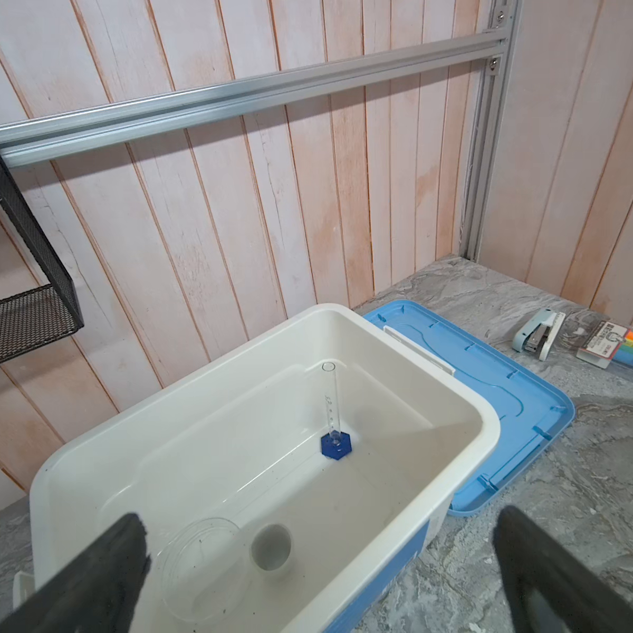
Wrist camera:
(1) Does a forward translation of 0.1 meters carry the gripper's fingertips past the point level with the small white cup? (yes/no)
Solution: No.
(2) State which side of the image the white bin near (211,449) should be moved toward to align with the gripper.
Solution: Right.
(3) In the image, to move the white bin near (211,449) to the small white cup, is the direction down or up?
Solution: Down.
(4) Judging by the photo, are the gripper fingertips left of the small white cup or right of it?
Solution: Right.
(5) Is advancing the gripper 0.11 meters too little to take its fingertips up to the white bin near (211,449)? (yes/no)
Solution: Yes.
